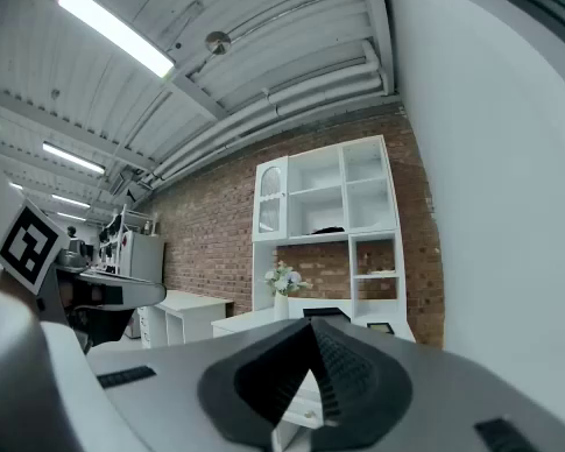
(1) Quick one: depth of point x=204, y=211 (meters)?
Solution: 2.24 metres
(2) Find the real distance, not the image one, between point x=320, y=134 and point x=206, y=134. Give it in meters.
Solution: 1.27 metres
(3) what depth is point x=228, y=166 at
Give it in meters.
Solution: 2.18 metres
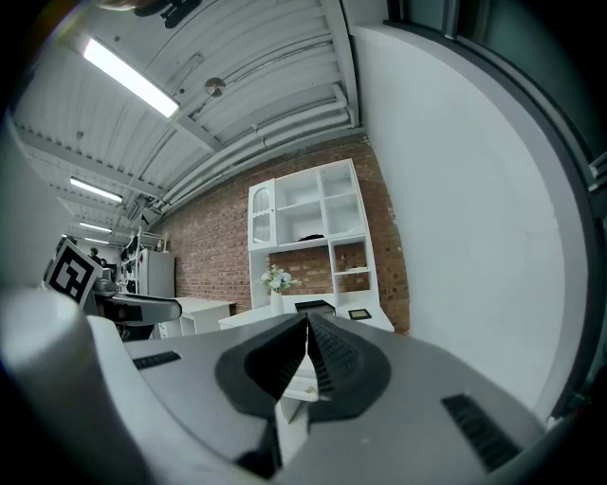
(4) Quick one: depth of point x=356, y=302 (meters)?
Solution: 0.98 metres
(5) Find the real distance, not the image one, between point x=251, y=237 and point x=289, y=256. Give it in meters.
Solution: 0.41 metres
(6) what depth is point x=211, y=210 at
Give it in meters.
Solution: 1.94 metres
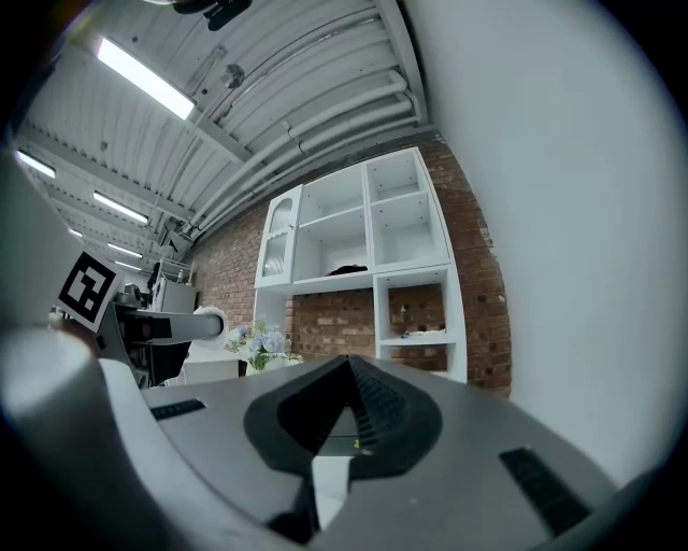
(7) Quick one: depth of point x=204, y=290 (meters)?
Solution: 1.94 metres
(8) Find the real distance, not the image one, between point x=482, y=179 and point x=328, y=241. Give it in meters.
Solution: 0.94 metres
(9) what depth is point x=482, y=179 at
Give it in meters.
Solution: 0.62 metres
